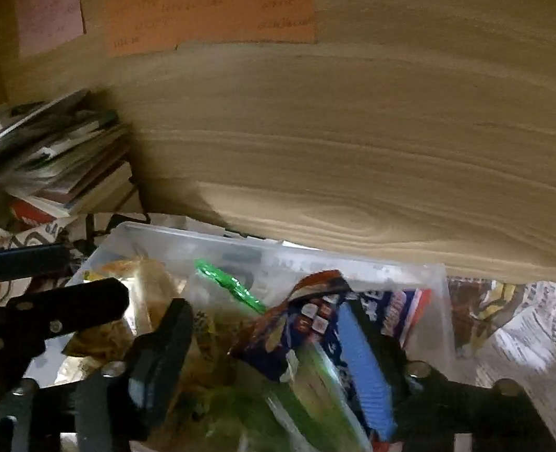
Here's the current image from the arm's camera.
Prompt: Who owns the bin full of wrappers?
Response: Can't tell from the photo.

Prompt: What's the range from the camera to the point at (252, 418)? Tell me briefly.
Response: Depth: 14.1 centimetres.

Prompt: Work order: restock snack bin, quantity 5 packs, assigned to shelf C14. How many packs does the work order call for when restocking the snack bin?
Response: The work order calls for 5 packs.

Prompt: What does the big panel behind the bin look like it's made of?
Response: It looks like it's made of wood, with a visible grain.

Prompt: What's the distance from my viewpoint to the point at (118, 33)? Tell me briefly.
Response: Roughly 23.6 centimetres.

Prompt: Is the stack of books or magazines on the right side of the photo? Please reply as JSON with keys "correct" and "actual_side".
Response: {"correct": false, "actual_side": "left"}

